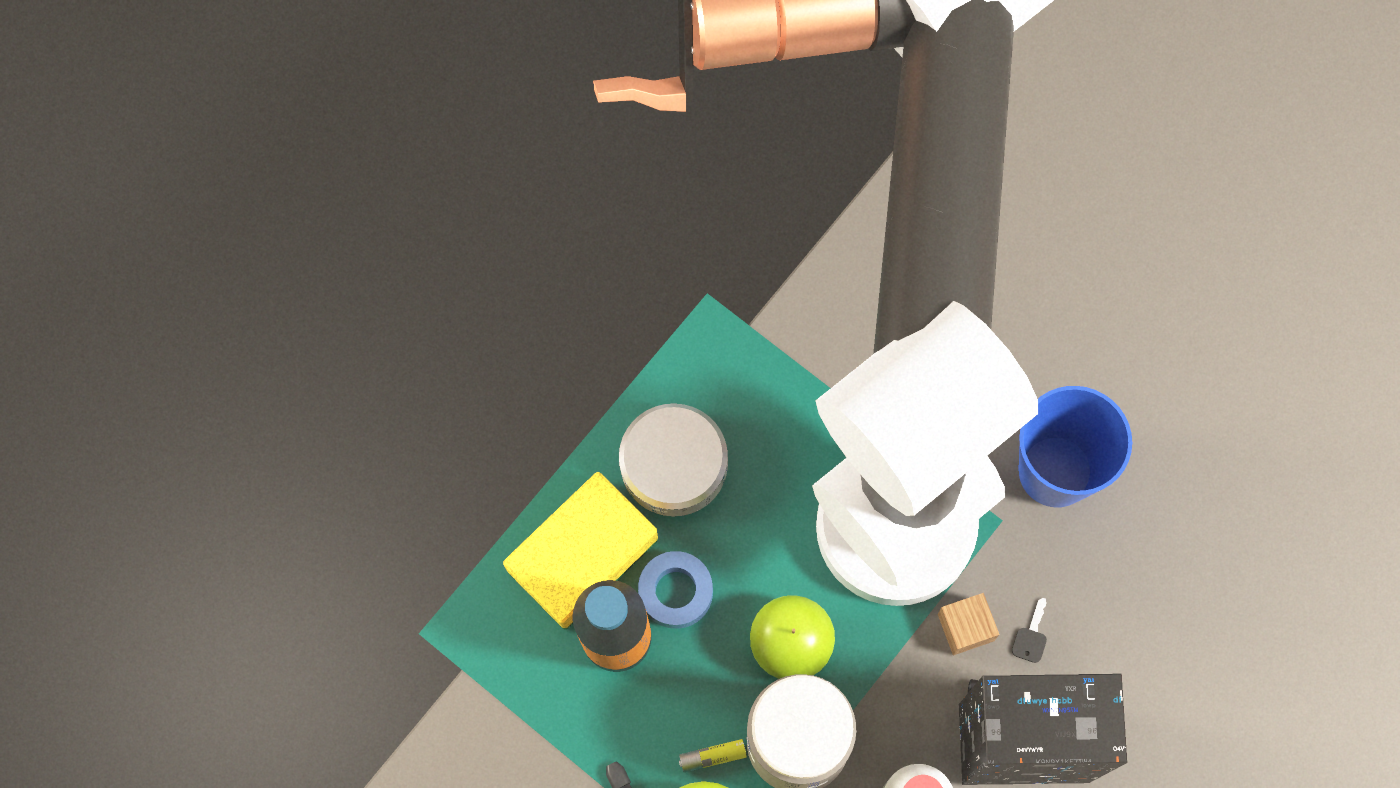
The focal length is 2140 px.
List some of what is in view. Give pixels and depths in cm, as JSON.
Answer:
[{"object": "bottle", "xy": [612, 625], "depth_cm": 152.0}, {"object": "sponge", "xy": [580, 547], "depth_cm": 164.5}]

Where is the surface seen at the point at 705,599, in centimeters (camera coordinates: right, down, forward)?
(0.4, 15.9, 165.1)

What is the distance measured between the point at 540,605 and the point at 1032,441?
0.407 metres

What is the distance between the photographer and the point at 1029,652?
5.423ft

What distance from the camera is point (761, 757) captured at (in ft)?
5.041

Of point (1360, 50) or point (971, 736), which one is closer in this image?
point (971, 736)

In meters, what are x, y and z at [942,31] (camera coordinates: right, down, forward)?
(0.160, -0.240, 1.412)

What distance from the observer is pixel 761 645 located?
5.285ft

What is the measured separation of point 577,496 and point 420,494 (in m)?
0.931

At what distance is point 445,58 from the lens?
270.0 cm

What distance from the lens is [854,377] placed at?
1325mm

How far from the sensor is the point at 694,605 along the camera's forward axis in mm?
1650

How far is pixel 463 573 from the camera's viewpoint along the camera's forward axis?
2.528 meters

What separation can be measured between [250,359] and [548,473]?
393mm

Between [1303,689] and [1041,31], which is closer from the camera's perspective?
[1303,689]

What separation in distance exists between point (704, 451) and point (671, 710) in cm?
20.2

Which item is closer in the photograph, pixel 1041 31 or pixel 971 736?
pixel 971 736

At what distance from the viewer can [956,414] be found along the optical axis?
1.302 meters
